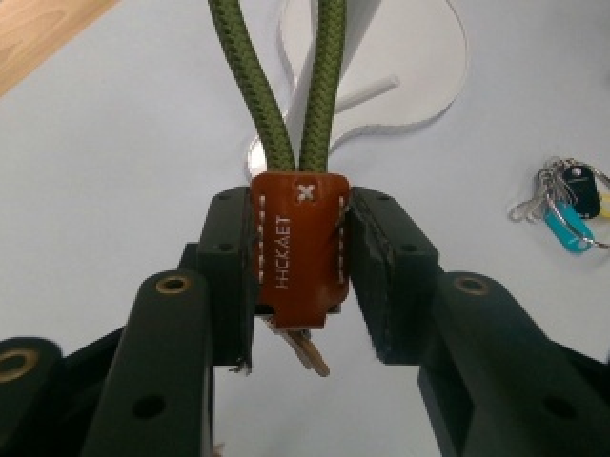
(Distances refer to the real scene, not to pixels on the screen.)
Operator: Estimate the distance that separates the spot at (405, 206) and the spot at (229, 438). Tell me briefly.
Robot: Just about 21.7 centimetres.
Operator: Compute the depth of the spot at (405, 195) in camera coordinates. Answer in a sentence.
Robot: It's about 34.3 centimetres away.
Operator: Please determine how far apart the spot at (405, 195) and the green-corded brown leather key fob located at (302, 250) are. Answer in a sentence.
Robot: I get 24.9 centimetres.
